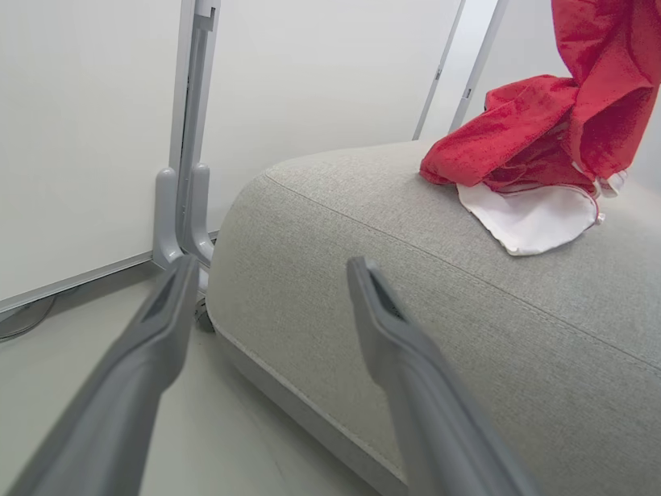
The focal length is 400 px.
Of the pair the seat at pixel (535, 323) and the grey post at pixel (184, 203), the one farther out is the grey post.
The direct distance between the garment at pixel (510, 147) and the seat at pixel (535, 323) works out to 168 millimetres.
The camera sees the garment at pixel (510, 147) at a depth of 388 millimetres.
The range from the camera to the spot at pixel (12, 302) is 524 millimetres.
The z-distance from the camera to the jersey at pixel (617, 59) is 339 millimetres.
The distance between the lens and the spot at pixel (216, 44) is 631 millimetres.
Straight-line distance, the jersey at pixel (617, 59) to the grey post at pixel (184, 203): 654 millimetres.
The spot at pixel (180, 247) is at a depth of 767 millimetres.
